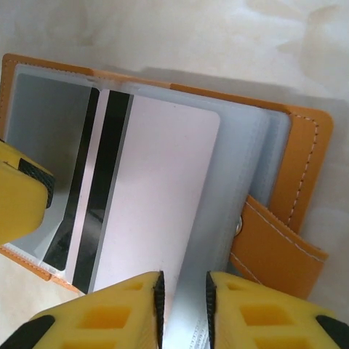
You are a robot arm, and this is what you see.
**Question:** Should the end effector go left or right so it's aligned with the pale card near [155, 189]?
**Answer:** Left.

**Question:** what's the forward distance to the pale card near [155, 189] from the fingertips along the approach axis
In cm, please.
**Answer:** About 2.1 cm.

